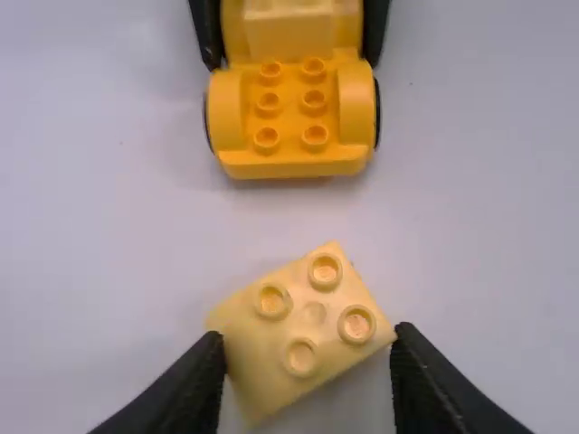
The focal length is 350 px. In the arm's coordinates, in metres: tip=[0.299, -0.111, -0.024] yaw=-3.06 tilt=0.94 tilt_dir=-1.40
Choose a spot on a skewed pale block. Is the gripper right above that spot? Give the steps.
Skewed pale block: pixel (312, 314)
Where the gripper would land: (299, 348)
Gap right in the image ~ 0.005 m
Gap up in the image ~ 0.009 m
Image right, in the arm's axes = (cos(yaw), sin(yaw)) = (cos(-3.06), sin(-3.06)) = (-0.997, -0.082)
Image up, in the arm's axes = (-sin(yaw), cos(yaw)) = (0.082, -0.997)
Move = gap right * image right + gap up * image up = 0.005 * (-0.997, -0.082) + 0.009 * (0.082, -0.997) = (-0.004, -0.009) m
Goal = tip + move = (0.299, -0.111) + (-0.004, -0.009) = (0.295, -0.120) m
Distance to move = sqrt((-0.004)**2 + (-0.009)**2) = 0.010 m
Lined up (within 0.02 m)? 0.010 < 0.02, so yes
